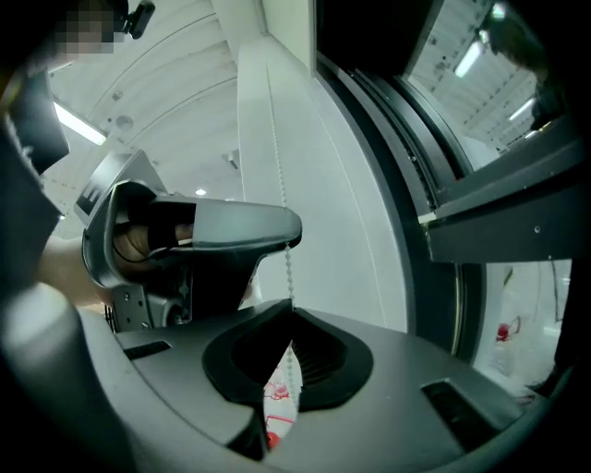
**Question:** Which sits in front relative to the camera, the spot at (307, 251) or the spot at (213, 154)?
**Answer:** the spot at (307, 251)

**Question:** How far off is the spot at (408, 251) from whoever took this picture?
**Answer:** ~178 mm

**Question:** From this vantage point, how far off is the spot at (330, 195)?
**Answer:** ~241 mm

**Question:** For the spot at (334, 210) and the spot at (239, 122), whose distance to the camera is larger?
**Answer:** the spot at (239, 122)

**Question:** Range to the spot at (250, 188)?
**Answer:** ~256 mm

